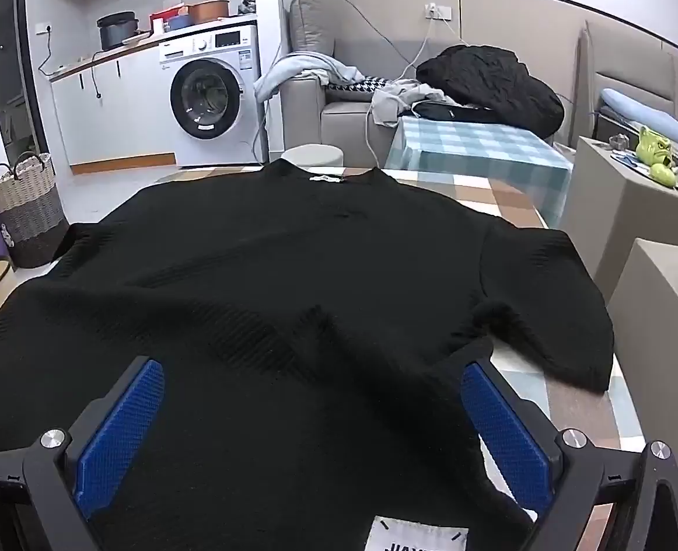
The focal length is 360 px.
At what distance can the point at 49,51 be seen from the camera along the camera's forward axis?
1931 mm

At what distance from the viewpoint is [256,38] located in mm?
1964

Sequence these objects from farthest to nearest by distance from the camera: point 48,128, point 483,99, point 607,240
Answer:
point 48,128
point 483,99
point 607,240

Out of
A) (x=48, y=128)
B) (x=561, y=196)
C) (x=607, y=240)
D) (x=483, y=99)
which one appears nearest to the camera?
(x=607, y=240)

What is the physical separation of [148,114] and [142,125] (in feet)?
0.366

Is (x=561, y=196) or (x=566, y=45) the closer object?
(x=561, y=196)

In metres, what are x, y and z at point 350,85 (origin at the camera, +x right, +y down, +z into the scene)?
(0.095, -1.232, 2.086)

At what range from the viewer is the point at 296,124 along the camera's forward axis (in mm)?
1962

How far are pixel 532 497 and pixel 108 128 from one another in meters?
3.305

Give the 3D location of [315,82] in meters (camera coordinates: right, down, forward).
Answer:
(-0.120, -1.128, 1.867)

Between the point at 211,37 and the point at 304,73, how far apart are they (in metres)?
0.806

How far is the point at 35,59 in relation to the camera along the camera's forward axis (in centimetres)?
181.7

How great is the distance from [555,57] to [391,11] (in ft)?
4.909

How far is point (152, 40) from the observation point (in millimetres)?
2027

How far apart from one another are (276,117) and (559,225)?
1808 millimetres

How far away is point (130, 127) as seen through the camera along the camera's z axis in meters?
2.355

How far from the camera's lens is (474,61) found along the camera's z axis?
6.015ft

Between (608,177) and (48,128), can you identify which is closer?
(608,177)

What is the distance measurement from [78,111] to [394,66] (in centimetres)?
279.3

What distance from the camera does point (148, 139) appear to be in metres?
2.402

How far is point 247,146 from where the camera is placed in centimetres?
229.8

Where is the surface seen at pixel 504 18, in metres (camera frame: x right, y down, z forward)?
(1.454, -2.084, 2.154)
